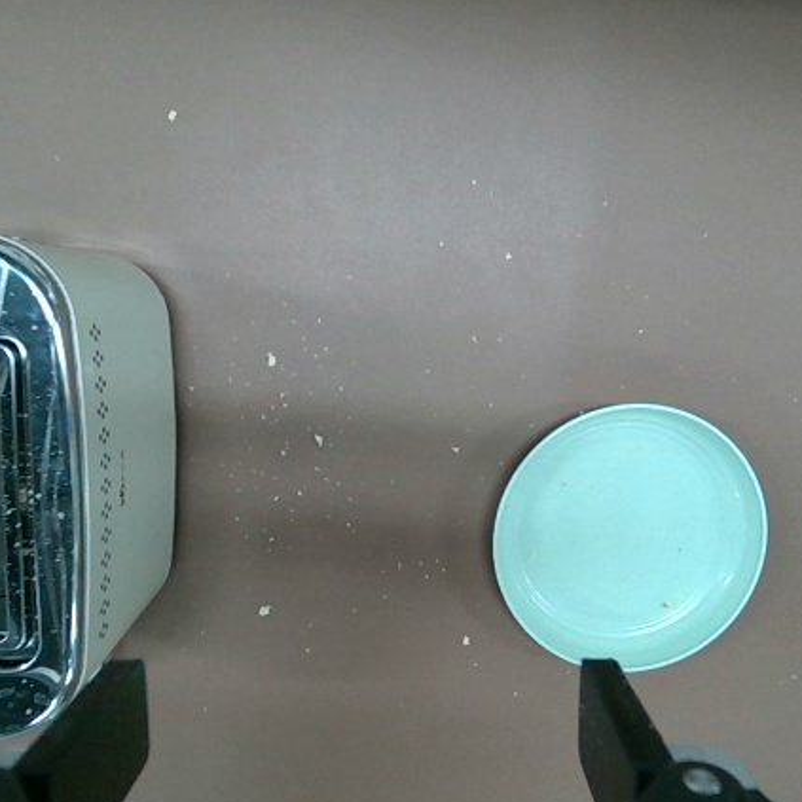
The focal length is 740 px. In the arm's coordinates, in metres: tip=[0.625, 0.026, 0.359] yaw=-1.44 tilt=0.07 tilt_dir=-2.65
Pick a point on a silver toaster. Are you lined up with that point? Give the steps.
Silver toaster: pixel (105, 446)
Going straight down, the gripper lands at: (385, 407)
Error right in the image ~ -0.142 m
Error up in the image ~ 0.009 m (measured in the arm's xy plane; from this camera angle, the point appears below the landing spot)
Image right, in the arm's axes = (cos(yaw), sin(yaw)) = (cos(-1.44), sin(-1.44)) = (0.130, -0.991)
Image up, in the arm's axes = (-sin(yaw), cos(yaw)) = (0.991, 0.130)
Move = error right * image right + error up * image up = -0.142 * (0.130, -0.991) + 0.009 * (0.991, 0.130) = (-0.010, 0.142) m
Target = tip + move = (0.625, 0.026) + (-0.010, 0.142) = (0.615, 0.168) m
Length of the move = sqrt((-0.010)**2 + 0.142**2) = 0.142 m
Lined up (within 0.02 m)? 0.142 >= 0.02, so no
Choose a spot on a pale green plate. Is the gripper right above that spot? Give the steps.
Pale green plate: pixel (630, 537)
Going straight down, the gripper lands at: (385, 407)
Error right in the image ~ 0.177 m
Error up in the image ~ -0.102 m
Image right, in the arm's axes = (cos(yaw), sin(yaw)) = (cos(-1.44), sin(-1.44)) = (0.130, -0.991)
Image up, in the arm's axes = (-sin(yaw), cos(yaw)) = (0.991, 0.130)
Move = error right * image right + error up * image up = 0.177 * (0.130, -0.991) + (-0.102) * (0.991, 0.130) = (-0.078, -0.189) m
Target = tip + move = (0.625, 0.026) + (-0.078, -0.189) = (0.547, -0.163) m
Length of the move = sqrt((-0.078)**2 + (-0.189)**2) = 0.204 m
Lined up (within 0.02 m)? 0.204 >= 0.02, so no
